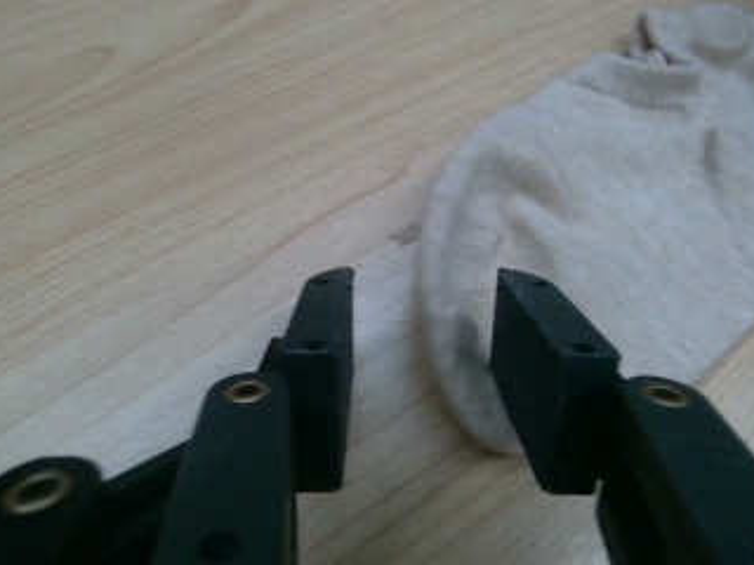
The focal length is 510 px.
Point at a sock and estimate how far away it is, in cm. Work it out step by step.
Location: (660, 187)
Endpoints: (550, 87), (728, 350)
Size in the image = sqrt((728 - 550)**2 + (350 - 87)**2) = 318 px
True size ~ 9.1 cm
Distance = focal length * true size / size in the image = 510 * 9.1 / 318 = 14.6 cm
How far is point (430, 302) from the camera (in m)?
0.105
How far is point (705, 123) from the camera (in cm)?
15.4
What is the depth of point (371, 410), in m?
0.109
